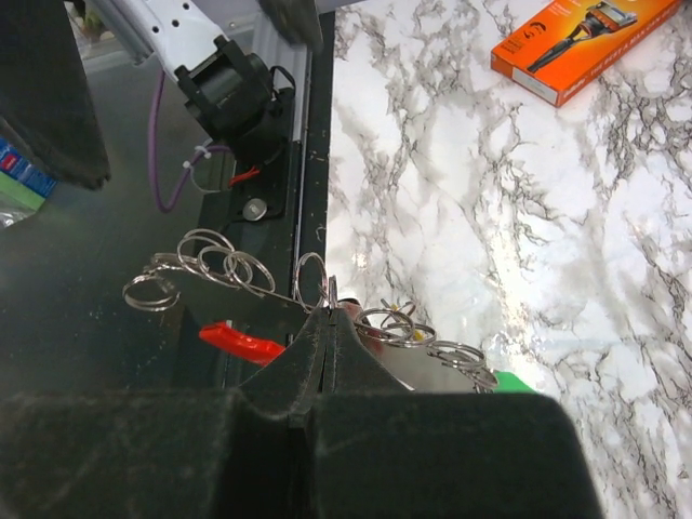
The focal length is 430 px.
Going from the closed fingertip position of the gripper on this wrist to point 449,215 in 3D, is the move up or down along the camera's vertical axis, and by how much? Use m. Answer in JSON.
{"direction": "up", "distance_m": 0.066}

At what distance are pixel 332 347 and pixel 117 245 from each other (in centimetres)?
52.6

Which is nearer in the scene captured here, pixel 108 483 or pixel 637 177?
pixel 108 483

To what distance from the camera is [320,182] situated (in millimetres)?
499

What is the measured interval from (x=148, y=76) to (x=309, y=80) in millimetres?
295

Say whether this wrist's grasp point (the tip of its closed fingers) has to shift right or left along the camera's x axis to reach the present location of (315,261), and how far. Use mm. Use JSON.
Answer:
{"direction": "left", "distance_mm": 30}

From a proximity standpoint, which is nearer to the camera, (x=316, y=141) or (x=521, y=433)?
(x=521, y=433)

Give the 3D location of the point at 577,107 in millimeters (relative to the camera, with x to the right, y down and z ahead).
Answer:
(241, -162, 443)

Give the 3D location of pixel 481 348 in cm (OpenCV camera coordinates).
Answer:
(11.6, 7.6, 37.0)

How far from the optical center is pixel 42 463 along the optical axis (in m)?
0.03

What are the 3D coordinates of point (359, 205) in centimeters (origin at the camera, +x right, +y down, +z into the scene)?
(1.2, -6.1, 46.7)

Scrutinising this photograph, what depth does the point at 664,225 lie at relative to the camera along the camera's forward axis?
1.214 ft

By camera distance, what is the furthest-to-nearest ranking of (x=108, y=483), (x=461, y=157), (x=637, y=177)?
1. (x=461, y=157)
2. (x=637, y=177)
3. (x=108, y=483)

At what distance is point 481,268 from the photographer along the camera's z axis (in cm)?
40.0

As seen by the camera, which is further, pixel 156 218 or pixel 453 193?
pixel 156 218

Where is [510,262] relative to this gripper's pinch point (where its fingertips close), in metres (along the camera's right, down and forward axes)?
(0.157, -0.019, 0.245)

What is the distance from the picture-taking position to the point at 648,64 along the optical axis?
44.1 cm

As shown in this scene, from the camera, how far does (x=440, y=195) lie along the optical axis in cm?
44.4

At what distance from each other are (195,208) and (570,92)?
0.45 metres

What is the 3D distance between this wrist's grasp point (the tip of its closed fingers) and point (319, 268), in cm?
30.2

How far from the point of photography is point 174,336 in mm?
459

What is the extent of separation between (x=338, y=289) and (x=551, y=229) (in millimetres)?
212

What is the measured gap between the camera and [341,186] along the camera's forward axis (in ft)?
1.59

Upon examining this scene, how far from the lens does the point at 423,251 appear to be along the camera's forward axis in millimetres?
424

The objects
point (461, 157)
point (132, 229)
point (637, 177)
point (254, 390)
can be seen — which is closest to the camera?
point (254, 390)

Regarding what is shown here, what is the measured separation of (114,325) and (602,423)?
49.8 cm

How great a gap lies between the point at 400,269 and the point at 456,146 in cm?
15.6
